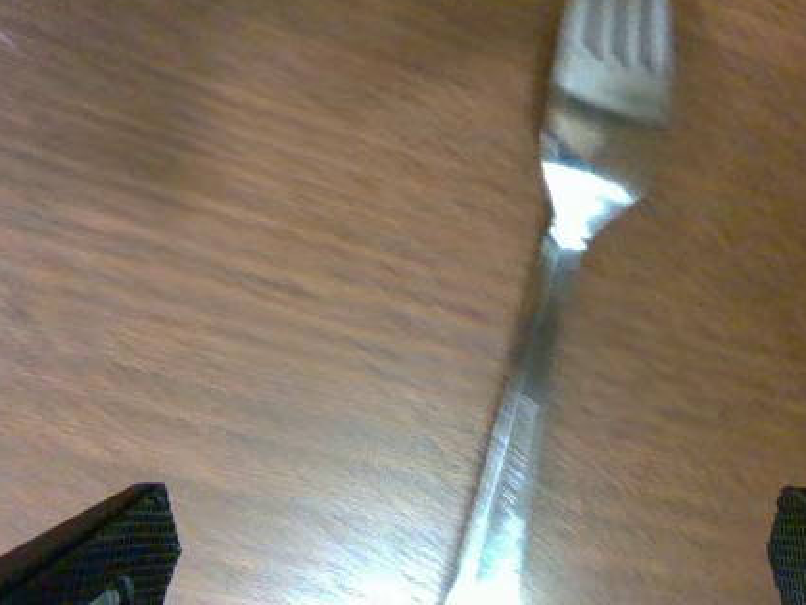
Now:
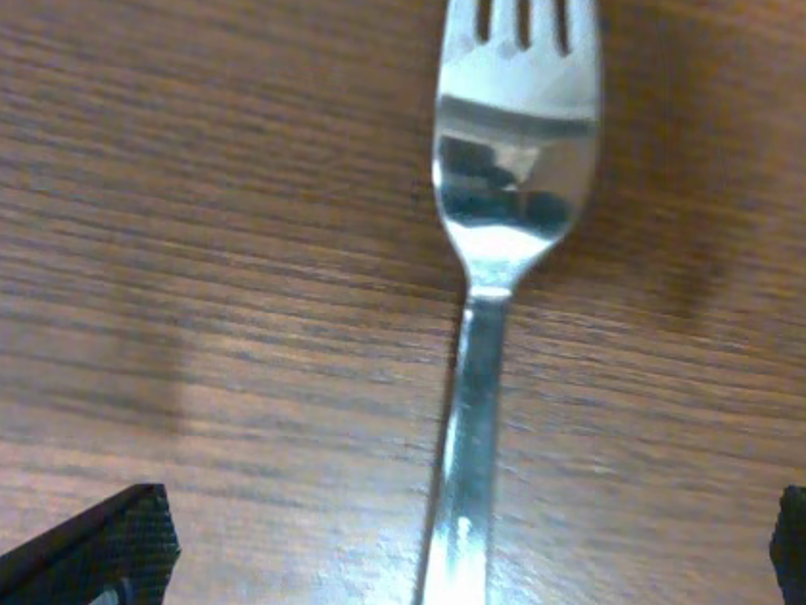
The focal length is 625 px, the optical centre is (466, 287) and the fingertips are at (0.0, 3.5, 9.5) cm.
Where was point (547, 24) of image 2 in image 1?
[630, 42]
